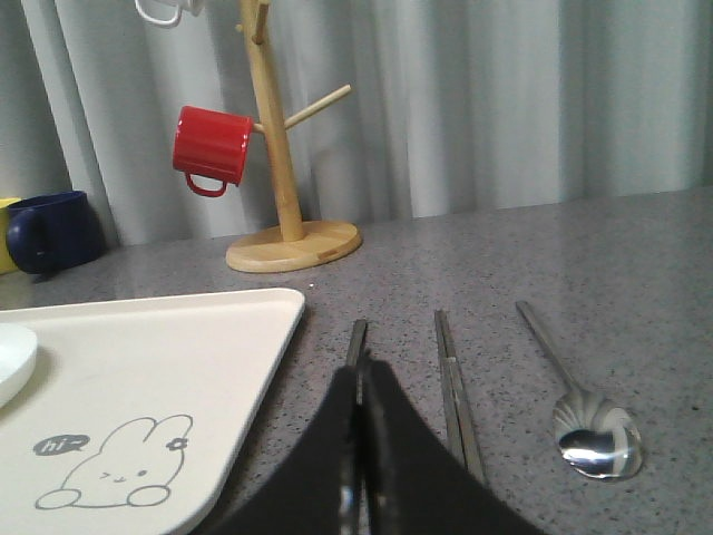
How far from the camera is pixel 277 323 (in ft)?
1.392

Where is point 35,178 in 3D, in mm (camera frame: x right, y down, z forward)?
(-420, -100, 732)

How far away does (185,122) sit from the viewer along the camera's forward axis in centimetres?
51.9

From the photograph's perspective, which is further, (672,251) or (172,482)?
(672,251)

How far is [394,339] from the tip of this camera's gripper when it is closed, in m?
0.267

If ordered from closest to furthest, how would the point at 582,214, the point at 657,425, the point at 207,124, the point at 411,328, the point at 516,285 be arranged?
the point at 657,425 → the point at 411,328 → the point at 516,285 → the point at 207,124 → the point at 582,214

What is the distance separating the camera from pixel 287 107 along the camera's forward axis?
0.648 metres

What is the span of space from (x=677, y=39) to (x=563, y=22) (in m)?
0.121

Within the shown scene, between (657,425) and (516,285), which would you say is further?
(516,285)

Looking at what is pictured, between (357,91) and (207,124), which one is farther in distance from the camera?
(357,91)

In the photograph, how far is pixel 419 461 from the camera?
0.251 feet

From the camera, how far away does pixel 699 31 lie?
578 mm

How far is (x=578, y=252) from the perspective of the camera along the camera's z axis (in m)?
0.492

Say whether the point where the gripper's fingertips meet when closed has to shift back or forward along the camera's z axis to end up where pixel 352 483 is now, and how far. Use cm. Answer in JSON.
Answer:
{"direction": "back", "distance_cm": 4.1}

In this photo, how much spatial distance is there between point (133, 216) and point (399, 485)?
2.323ft

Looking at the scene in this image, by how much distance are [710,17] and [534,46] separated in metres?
0.179

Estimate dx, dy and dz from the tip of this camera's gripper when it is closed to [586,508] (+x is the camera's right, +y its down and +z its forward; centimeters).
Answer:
(9.1, 7.1, 10.7)

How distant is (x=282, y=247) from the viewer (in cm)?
58.1

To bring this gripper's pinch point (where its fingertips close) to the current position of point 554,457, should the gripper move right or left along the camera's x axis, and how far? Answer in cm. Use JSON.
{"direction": "right", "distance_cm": 8.9}

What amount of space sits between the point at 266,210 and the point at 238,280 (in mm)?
188

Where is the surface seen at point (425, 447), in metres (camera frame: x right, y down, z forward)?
(0.011, 0.028, 0.080)

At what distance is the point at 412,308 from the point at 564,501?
0.684 ft

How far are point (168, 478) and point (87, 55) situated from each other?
553 mm

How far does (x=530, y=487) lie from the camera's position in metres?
0.238

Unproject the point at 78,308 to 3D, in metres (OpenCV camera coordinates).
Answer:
(-0.243, 0.047, 0.490)

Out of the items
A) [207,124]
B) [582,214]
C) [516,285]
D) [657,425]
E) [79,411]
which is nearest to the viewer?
[657,425]

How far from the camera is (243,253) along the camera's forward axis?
0.578 metres
